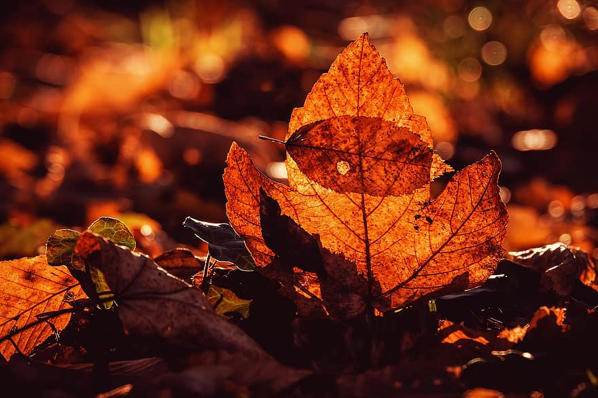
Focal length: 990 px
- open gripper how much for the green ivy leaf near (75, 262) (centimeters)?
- About 3.0 centimeters across.
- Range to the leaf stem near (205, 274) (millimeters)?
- I'd say 360 millimeters.
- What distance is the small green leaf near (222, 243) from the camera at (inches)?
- Depth: 14.1 inches.
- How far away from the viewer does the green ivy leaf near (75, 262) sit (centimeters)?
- Somewhere near 34.9 centimeters.
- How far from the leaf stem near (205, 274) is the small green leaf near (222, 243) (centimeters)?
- ~1.3 centimeters
